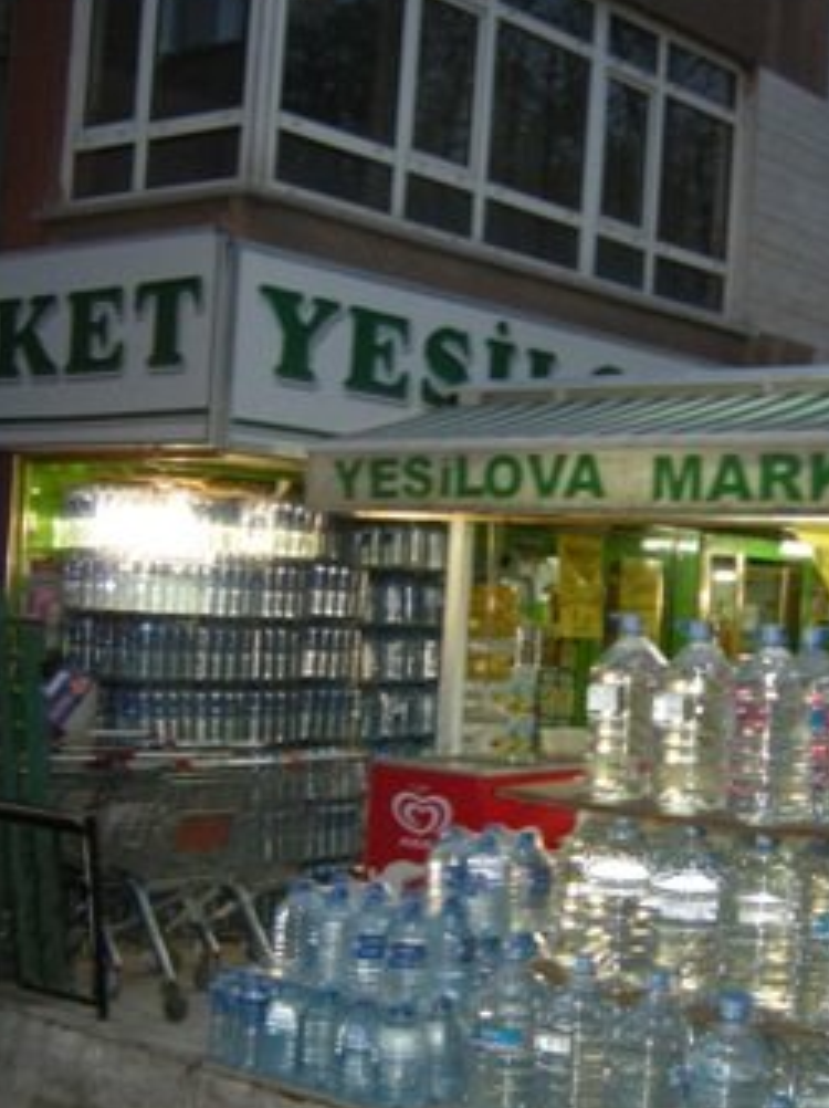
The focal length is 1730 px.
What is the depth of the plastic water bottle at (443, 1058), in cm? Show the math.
Endpoints: (443, 997), (449, 1106)
Physical size ≈ 39.2 cm
Size in pixels = √((449 - 443)² + (1106 - 997)²) = 109 px
Depth = focal length × physical size / size in pixels = 1730 × 39.2 / 109 = 622.2 cm
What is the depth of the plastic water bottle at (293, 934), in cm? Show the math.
Endpoints: (301, 879), (289, 977)
Physical size ≈ 38.0 cm
Size in pixels = √((301 - 289)² + (977 - 879)²) = 99 px
Depth = focal length × physical size / size in pixels = 1730 × 38.0 / 99 = 664.0 cm
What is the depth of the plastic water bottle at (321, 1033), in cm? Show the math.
Endpoints: (324, 988), (318, 1090)
Physical size ≈ 37.3 cm
Size in pixels = √((324 - 318)² + (1090 - 988)²) = 102 px
Depth = focal length × physical size / size in pixels = 1730 × 37.3 / 102 = 632.6 cm
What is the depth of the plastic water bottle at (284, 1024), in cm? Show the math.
Endpoints: (286, 980), (277, 1080)
Physical size ≈ 37.7 cm
Size in pixels = √((286 - 277)² + (1080 - 980)²) = 100 px
Depth = focal length × physical size / size in pixels = 1730 × 37.7 / 100 = 652.2 cm
